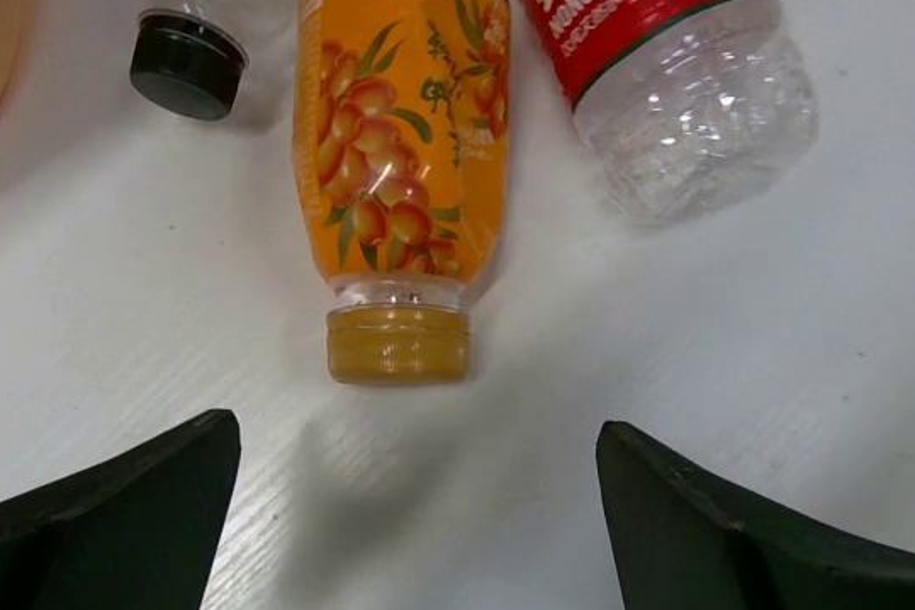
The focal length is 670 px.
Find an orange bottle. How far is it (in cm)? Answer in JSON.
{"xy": [401, 101], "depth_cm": 16.4}
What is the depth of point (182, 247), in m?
0.217
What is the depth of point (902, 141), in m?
0.231
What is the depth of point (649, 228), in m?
0.223
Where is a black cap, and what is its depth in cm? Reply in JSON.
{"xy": [187, 70], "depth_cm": 18.8}
